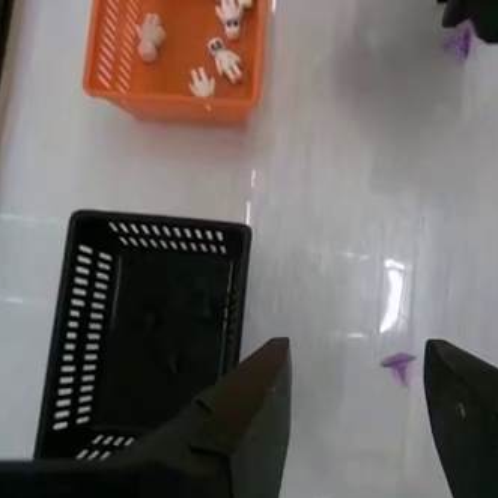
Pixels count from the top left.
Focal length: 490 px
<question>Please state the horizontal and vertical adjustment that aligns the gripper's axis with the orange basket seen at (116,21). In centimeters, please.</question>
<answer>left by 15.2 and up by 10.8</answer>
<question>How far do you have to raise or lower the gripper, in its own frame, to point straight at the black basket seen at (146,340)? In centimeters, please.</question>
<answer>down by 10.3</answer>
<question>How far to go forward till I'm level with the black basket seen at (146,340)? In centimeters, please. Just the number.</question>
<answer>20.7</answer>
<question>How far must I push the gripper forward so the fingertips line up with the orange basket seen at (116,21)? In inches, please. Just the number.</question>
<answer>11.2</answer>
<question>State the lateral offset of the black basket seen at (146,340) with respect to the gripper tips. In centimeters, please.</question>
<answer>left by 12.9</answer>
